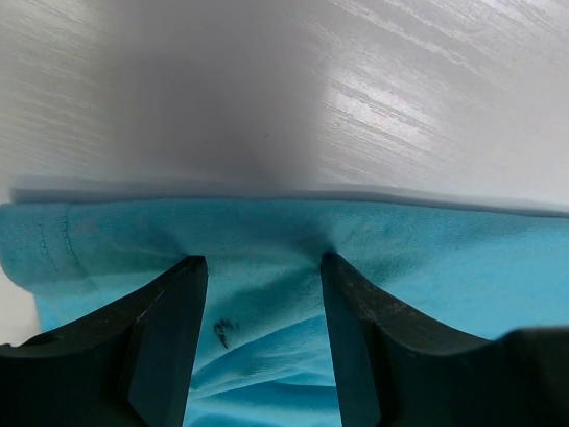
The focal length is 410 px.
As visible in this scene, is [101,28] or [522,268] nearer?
[101,28]

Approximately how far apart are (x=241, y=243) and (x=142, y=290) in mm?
45

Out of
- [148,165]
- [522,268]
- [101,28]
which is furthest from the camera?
[522,268]

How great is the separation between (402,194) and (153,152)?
0.265ft

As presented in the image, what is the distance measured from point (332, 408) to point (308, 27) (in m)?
0.207

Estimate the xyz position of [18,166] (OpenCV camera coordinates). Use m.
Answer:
(-0.074, -0.013, 0.112)

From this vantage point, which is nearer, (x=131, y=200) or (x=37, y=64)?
(x=37, y=64)

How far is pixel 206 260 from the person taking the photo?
5.73 inches

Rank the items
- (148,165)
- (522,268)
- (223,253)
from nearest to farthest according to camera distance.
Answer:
(148,165)
(223,253)
(522,268)

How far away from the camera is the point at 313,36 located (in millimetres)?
96

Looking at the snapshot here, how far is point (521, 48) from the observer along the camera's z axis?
0.342 feet

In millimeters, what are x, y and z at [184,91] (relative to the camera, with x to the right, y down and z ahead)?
(-25, -31, 102)

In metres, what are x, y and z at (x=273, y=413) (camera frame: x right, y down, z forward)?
(-0.007, 0.115, 0.233)

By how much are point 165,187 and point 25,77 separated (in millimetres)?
45

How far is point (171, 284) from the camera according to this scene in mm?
107

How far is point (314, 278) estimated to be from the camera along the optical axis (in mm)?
157

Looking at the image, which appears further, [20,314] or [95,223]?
[20,314]

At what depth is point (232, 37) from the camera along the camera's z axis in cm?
9.4

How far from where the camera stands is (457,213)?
14.4 cm

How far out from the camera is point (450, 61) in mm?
105

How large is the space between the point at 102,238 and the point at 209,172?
1.73 inches

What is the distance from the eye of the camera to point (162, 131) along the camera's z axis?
109mm

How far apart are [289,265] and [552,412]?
0.123 metres
